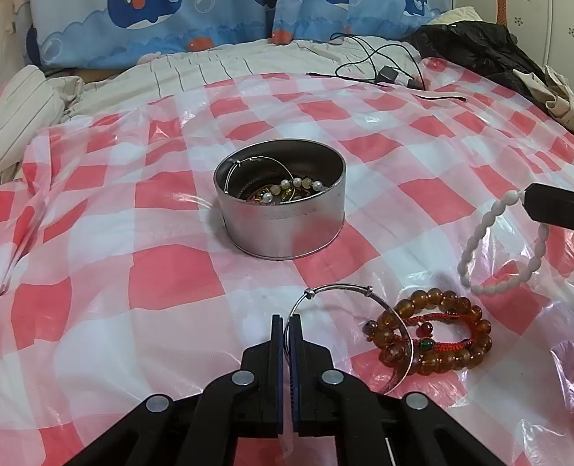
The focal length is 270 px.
### Measure the straight-line distance from the round metal tin @ (x=280, y=213) to pixel (x=260, y=150). Reply in plain English.
I'd say 8.8 centimeters.

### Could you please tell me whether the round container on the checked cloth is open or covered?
It is open at the top.

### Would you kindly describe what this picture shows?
A black gripper reaches over a red and white checked cloth where a silver metal container holds some jewellery, with a thin bangle and brown beaded bracelets lying nearby.

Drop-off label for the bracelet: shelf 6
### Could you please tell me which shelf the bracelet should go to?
Shelf 6

### Depth ordering question: the round metal tin @ (x=280, y=213) in front of pixel (x=471, y=114) relative to the camera? Answer yes or no.
yes

